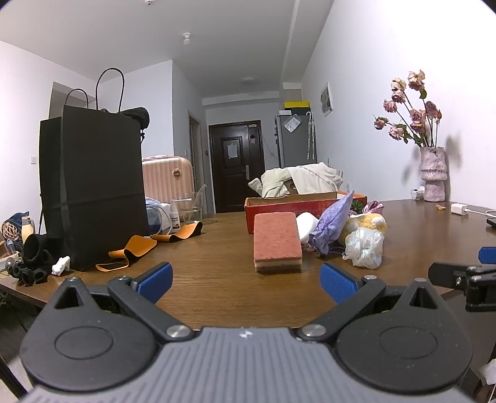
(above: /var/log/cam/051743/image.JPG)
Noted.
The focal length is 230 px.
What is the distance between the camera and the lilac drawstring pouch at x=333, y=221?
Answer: The camera is 357 mm from the lilac drawstring pouch at x=333, y=221.
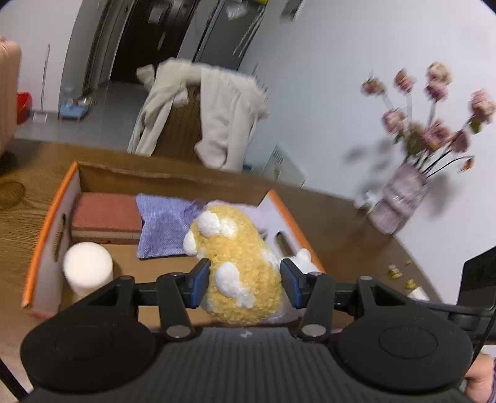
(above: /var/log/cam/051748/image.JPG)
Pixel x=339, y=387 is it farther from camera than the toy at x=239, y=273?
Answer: Nope
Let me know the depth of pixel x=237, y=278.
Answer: Approximately 134 mm.
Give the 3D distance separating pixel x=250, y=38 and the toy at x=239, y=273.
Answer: Approximately 2936 mm.
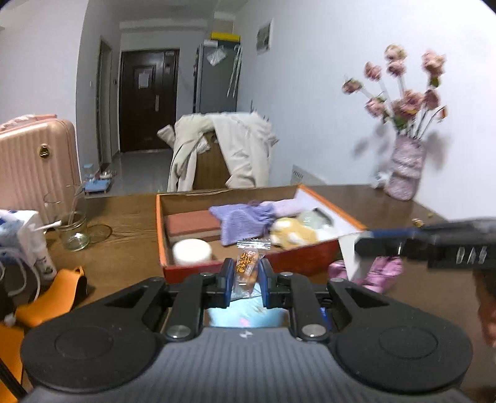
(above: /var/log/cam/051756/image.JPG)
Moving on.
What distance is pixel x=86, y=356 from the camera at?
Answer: I'd say 39 mm.
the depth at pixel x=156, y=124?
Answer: It's roughly 4118 mm from the lens.
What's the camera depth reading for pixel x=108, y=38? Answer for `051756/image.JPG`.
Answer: Close to 2417 mm.
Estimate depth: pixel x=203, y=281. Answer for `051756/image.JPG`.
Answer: Pixel x=203, y=281 sits about 99 mm away.
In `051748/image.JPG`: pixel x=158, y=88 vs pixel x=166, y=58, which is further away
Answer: Farther: pixel x=166, y=58
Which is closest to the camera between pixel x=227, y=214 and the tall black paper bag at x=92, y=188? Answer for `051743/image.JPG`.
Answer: The tall black paper bag at x=92, y=188, it seems.
